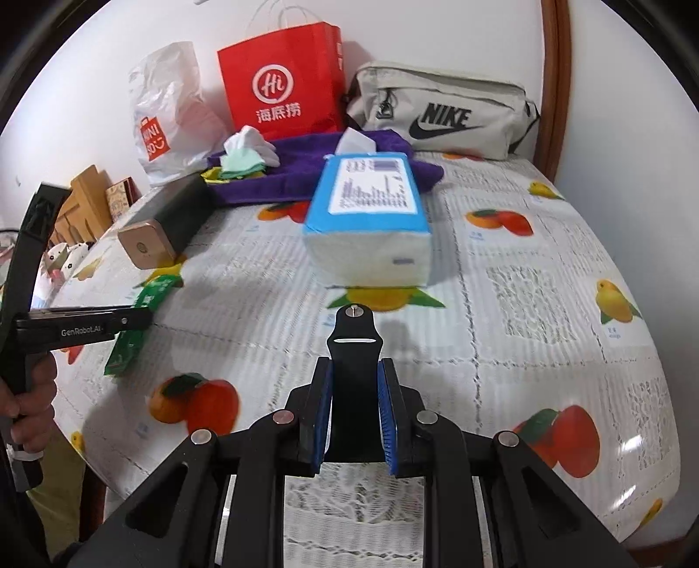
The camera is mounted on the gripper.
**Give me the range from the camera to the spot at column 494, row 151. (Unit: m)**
Roughly 0.412 m.

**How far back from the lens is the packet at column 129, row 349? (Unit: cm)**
Estimated at 17.1 cm.

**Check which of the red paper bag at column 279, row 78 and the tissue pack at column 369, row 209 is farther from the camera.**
The more distant is the red paper bag.

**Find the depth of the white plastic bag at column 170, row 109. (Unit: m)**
About 0.338 m from the camera.

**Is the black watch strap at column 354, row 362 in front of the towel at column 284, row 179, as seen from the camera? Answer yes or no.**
Yes

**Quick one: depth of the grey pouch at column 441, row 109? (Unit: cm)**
The camera is 37.4 cm from the grey pouch at column 441, row 109.

